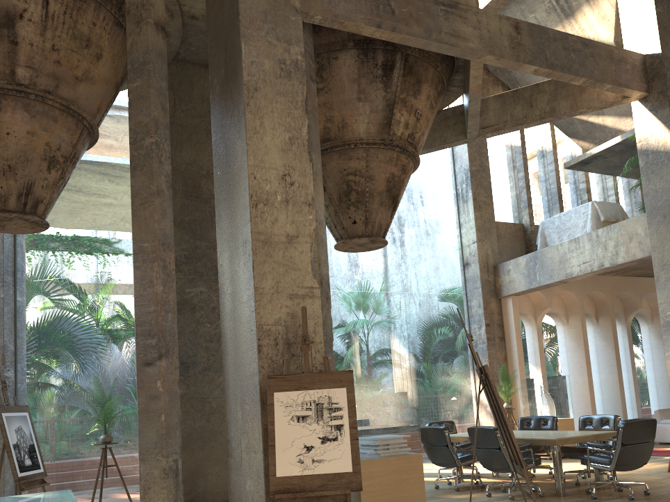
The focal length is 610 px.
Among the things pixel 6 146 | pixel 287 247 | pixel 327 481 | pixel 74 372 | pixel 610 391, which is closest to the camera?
pixel 327 481

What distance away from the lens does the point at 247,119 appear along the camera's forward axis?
562 cm

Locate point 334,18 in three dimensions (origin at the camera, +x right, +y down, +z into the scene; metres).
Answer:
(-0.01, -2.66, 7.47)

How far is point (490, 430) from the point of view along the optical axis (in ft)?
23.4

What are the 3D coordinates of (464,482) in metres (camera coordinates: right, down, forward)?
(1.92, 3.42, 8.69)

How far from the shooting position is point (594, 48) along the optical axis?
31.1 feet

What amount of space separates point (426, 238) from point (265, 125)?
51.5 m

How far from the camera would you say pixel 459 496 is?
296 inches

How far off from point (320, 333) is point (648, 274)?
469 inches

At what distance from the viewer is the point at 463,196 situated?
13811 millimetres

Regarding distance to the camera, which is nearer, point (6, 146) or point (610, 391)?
point (6, 146)

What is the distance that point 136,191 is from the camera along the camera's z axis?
6621 millimetres

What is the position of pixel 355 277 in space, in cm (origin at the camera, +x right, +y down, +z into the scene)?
(179, 233, 5361)

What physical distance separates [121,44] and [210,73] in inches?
70.3

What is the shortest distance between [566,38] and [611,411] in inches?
341

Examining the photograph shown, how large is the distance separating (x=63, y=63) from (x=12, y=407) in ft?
13.5

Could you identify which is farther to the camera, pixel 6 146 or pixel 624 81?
pixel 624 81

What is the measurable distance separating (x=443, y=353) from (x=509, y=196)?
17068mm

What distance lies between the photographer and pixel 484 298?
12978mm

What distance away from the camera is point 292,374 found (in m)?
4.81

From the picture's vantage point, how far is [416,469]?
5.90 metres

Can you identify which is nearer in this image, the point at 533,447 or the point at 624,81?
the point at 533,447

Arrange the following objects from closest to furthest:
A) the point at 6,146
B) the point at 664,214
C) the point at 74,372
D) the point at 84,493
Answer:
the point at 6,146
the point at 664,214
the point at 84,493
the point at 74,372
